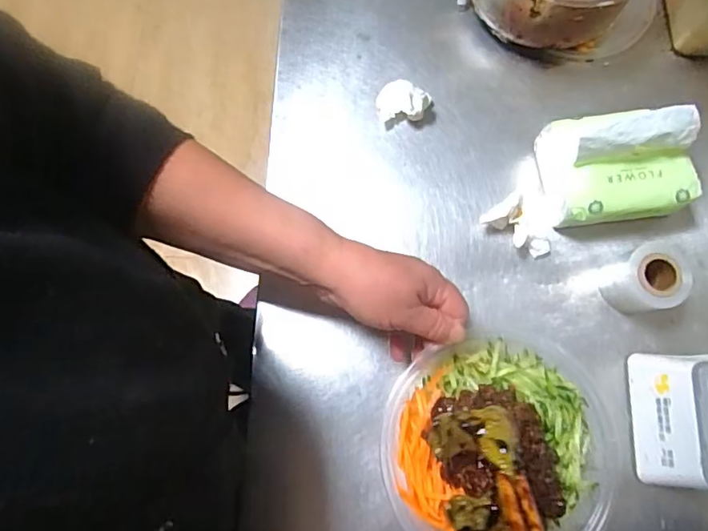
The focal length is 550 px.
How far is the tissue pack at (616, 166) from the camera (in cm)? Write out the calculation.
Edges: (533, 151), (700, 130)
Physical size ≈ 14.8 cm
Apparent size = √((700 − 533)² + (151 − 130)²) = 168 px
Distance from the camera = focal length × physical size ÷ apparent size = 550 × 14.8 ÷ 168 = 48.5 cm
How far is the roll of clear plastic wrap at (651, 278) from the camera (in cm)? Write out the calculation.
Edges: (599, 278), (692, 278)
Physical size ≈ 8.0 cm
Apparent size = 692 − 599 = 93 px
Distance from the camera = focal length × physical size ÷ apparent size = 550 × 8.0 ÷ 93 = 47.3 cm
